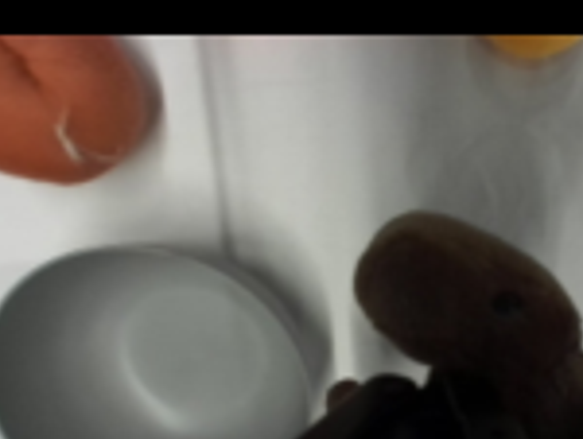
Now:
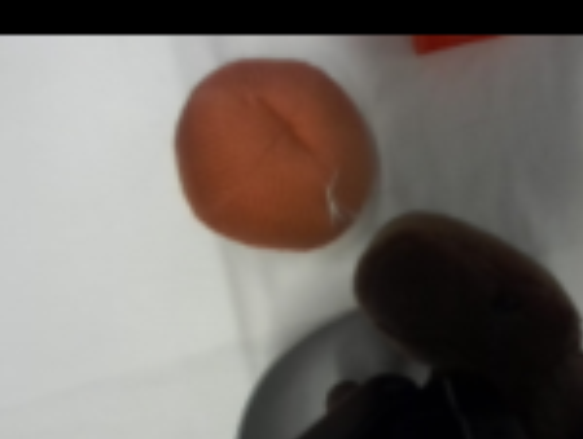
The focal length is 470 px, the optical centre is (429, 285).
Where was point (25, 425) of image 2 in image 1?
out of view
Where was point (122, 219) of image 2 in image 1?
out of view
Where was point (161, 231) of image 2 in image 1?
out of view
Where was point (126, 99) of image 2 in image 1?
out of view
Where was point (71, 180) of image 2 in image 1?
out of view
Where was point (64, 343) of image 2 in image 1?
out of view
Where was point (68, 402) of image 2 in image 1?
out of view
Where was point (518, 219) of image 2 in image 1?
[299, 185]
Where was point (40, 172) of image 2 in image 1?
out of view
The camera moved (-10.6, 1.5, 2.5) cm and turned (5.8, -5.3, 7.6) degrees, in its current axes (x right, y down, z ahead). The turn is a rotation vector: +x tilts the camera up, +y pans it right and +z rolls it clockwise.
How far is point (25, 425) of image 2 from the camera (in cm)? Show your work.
Match in image 1: out of view, so can't triangulate
Depth by eye ≈ 30.1 cm
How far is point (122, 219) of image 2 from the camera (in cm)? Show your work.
Match in image 1: out of view, so can't triangulate
Depth by eye ≈ 27.3 cm
